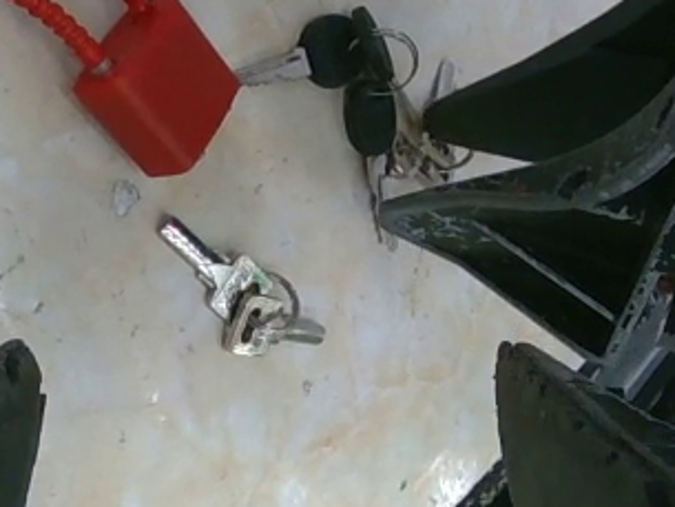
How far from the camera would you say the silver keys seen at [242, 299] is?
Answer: 242 mm
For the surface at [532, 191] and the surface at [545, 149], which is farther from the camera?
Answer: the surface at [545, 149]
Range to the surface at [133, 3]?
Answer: 202 mm
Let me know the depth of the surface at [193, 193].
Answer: 233 mm
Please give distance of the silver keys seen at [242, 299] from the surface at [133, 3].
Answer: 86 mm
